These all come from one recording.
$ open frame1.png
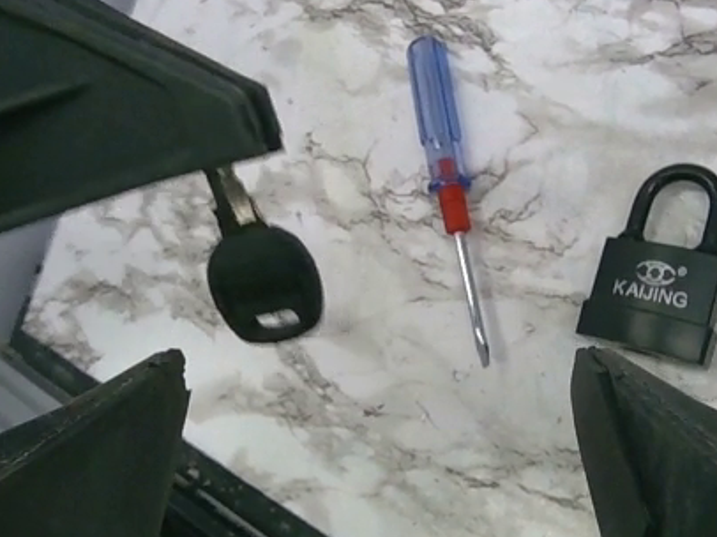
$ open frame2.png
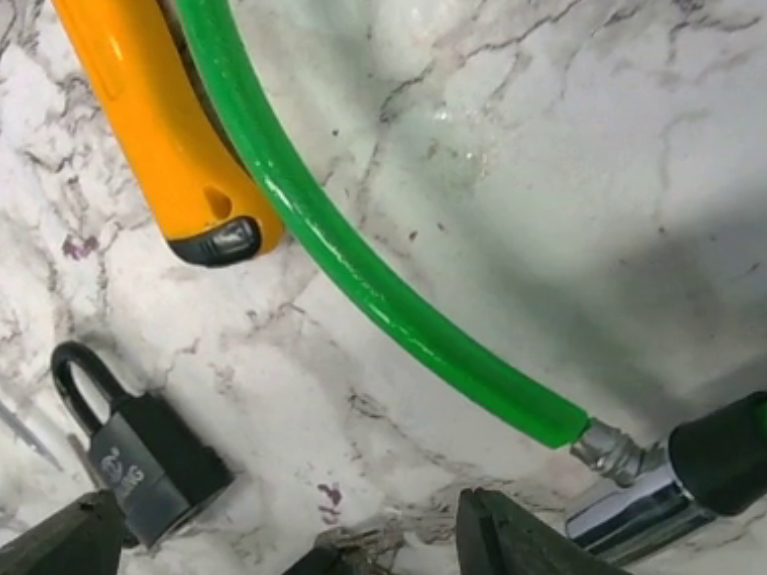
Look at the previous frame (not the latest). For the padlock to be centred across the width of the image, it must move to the left.
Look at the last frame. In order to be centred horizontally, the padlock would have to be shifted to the right.
